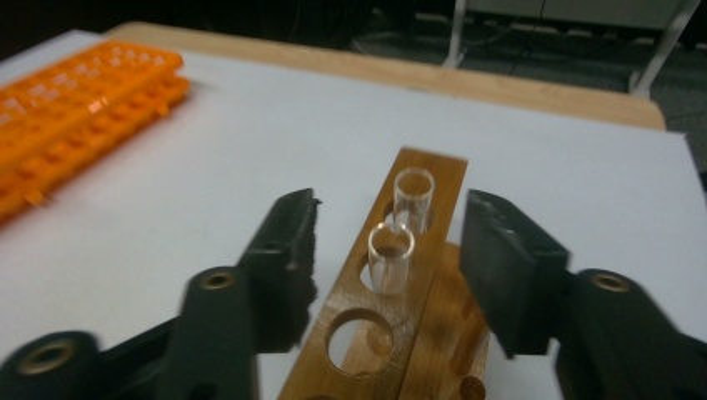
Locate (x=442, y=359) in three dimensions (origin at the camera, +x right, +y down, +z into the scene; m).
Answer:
(0.045, 0.081, 0.182)

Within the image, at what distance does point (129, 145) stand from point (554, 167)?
0.386m

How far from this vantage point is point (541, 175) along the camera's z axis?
287 mm

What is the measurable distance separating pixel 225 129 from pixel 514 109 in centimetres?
28.4

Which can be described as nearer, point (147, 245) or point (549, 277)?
point (549, 277)

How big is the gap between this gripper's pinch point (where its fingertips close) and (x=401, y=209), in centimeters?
2.9

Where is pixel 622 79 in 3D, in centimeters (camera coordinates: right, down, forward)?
(114.0, -50.9, 151.8)

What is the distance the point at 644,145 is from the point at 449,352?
0.262m

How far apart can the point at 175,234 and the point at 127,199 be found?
68mm

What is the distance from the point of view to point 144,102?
14.23 inches

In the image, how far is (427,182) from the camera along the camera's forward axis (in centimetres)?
13.6

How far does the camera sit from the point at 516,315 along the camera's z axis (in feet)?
0.241

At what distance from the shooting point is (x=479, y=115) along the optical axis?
0.348 meters

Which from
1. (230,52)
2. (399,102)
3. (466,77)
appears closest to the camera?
(399,102)

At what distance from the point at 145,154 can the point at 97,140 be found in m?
0.040

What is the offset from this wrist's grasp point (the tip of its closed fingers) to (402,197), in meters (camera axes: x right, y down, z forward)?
(0.009, -0.007, 0.021)

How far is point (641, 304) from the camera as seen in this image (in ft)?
0.199

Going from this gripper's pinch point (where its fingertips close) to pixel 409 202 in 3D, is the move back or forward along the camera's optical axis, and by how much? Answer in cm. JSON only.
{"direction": "forward", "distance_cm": 2.1}

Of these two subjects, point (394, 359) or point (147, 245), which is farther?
point (147, 245)

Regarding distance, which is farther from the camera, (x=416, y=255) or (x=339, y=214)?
(x=339, y=214)

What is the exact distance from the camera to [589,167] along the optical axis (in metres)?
0.291

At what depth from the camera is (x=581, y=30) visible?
5.761 ft

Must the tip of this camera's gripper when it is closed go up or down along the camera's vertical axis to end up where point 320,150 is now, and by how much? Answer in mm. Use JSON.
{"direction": "up", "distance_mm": 50}

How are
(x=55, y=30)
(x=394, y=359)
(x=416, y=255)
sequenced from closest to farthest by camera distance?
(x=394, y=359) < (x=416, y=255) < (x=55, y=30)

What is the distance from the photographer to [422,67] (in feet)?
1.515

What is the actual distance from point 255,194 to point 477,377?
20.5cm

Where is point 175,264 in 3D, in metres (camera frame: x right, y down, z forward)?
(-0.123, 0.045, 0.251)
